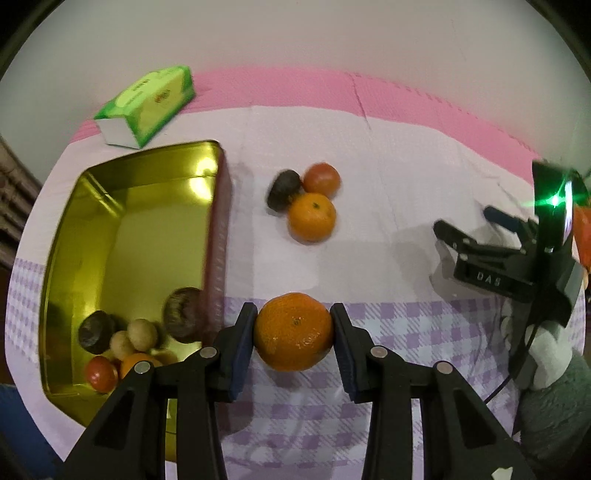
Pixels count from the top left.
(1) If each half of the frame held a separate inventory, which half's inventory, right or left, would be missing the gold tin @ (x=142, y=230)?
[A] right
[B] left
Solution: [A] right
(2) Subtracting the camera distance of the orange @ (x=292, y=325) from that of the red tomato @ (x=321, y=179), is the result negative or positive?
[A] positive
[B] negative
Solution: [A] positive
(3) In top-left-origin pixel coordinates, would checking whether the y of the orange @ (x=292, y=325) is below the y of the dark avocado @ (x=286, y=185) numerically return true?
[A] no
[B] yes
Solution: [A] no
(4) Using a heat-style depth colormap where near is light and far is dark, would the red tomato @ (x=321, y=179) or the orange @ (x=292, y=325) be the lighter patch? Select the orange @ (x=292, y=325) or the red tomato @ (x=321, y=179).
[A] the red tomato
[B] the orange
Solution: [B] the orange
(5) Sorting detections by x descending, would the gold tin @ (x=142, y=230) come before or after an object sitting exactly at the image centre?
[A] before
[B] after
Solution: [B] after
